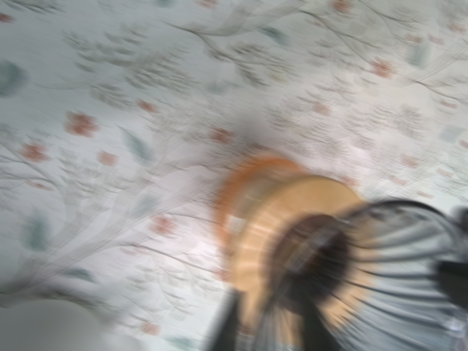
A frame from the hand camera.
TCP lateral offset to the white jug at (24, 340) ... Left: 156 mm.
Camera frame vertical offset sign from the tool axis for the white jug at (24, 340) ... Down.
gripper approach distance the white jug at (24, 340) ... 38 mm.
